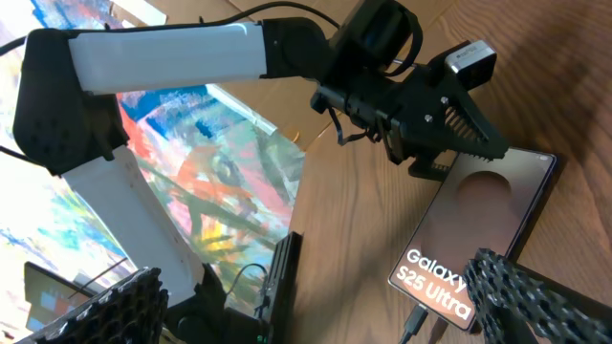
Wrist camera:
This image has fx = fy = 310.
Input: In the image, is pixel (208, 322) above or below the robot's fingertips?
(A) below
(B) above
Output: (A) below
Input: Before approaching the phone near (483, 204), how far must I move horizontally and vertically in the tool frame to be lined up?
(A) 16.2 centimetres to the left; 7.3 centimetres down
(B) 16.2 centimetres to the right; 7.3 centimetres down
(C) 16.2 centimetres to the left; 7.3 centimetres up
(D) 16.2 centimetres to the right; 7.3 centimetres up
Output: (B) 16.2 centimetres to the right; 7.3 centimetres down
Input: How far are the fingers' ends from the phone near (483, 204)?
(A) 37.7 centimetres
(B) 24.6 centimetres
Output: (B) 24.6 centimetres
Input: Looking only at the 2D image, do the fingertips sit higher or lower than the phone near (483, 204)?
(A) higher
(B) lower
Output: (B) lower
